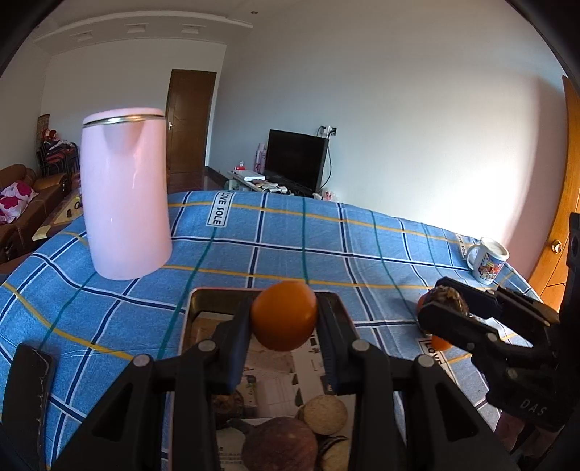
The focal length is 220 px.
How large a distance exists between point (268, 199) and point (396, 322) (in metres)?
0.311

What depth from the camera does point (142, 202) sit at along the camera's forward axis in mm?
226

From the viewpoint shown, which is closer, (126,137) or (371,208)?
(126,137)

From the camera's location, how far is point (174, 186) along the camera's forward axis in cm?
308.3

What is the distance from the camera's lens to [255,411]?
0.142 metres

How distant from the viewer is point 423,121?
0.988 meters

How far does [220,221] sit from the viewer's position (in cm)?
38.0

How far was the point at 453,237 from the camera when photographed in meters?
0.475

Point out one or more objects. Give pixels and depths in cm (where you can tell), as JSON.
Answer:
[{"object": "brown fruit", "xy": [279, 444]}, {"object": "blue plaid tablecloth", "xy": [290, 238], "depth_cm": 38.4}, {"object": "mug", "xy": [487, 259]}, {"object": "pink kettle", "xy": [125, 210], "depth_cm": 21.1}, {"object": "metal tin", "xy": [197, 300], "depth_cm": 20.3}]

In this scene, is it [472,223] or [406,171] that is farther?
[406,171]

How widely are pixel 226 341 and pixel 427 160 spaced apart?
142.7 centimetres

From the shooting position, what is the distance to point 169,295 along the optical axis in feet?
0.776

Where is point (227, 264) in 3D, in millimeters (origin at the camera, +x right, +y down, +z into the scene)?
(-82, 24, 314)

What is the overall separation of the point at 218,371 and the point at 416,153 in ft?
4.806

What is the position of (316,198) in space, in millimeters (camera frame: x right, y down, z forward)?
(237, -364, 1579)

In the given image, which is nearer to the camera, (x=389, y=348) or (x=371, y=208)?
(x=389, y=348)

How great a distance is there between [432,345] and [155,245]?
39.5 cm

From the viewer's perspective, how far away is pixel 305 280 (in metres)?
0.307
